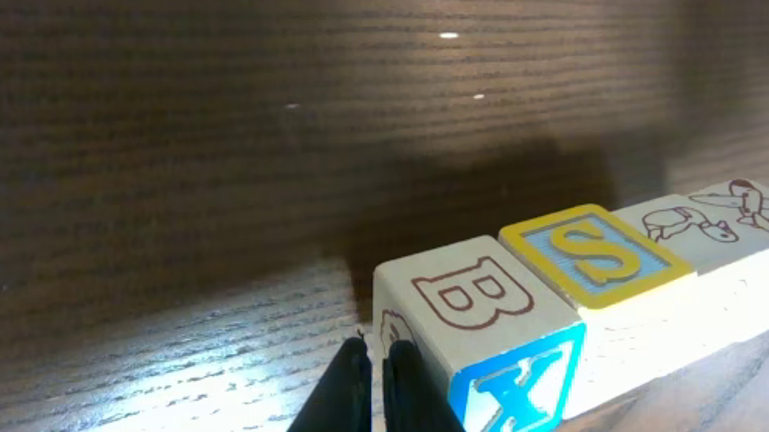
- The block at (460, 300) left of the gripper? Reply YES or NO.
- NO
- What's the range from the camera to the block at (460, 300)? Tell me briefly.
- I'd estimate 94 millimetres.
